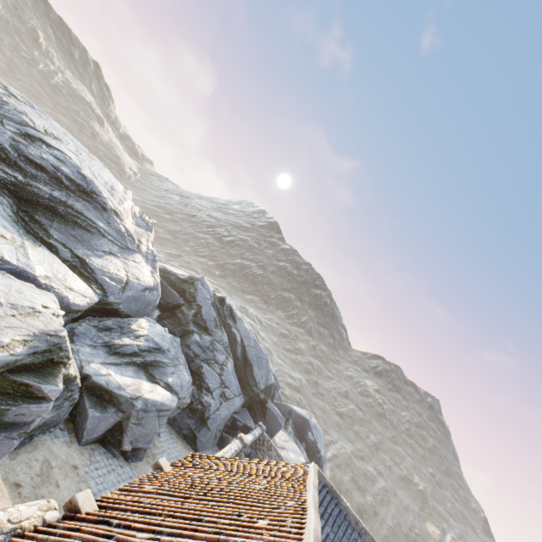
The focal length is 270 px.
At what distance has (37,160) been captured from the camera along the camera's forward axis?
1291 centimetres

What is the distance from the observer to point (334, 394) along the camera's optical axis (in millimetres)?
68562

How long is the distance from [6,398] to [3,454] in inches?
58.1

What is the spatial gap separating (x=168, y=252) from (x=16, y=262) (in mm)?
68571

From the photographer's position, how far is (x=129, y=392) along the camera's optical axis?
11.3 m

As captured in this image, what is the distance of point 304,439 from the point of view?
90.5ft

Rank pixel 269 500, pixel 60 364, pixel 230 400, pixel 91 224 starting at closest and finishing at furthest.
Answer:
1. pixel 269 500
2. pixel 60 364
3. pixel 91 224
4. pixel 230 400

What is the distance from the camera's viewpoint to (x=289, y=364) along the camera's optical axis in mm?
62906

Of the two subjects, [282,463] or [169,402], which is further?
[169,402]

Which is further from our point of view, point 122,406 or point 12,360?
point 122,406

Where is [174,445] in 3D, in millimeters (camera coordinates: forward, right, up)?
(15078, -5395, -9683)

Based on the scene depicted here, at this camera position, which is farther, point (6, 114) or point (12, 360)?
point (6, 114)

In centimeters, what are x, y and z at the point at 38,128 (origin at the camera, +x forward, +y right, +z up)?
(1496, -1283, 788)

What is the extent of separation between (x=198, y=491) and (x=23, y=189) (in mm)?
14192

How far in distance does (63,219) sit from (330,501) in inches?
647

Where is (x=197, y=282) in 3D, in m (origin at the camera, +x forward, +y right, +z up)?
(23.44, -6.34, -0.99)

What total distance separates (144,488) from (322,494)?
18.0 feet

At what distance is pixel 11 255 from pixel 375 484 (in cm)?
6161

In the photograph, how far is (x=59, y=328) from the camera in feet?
25.5

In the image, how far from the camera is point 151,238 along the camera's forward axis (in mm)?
19656

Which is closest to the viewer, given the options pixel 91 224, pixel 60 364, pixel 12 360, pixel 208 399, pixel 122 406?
pixel 12 360

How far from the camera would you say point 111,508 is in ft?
16.9

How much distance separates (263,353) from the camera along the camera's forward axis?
25859 millimetres
